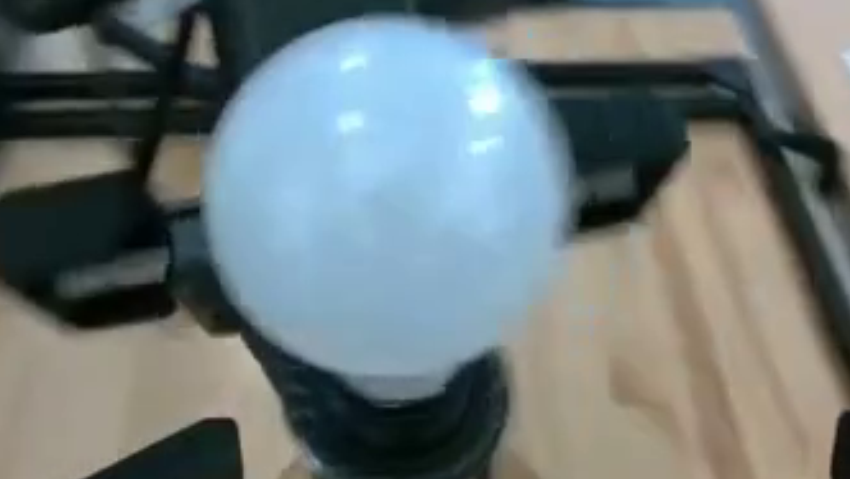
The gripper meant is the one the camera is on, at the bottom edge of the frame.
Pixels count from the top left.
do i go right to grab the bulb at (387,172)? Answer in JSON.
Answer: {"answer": false}
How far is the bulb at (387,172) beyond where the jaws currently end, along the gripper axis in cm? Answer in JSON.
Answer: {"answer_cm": 1.9}
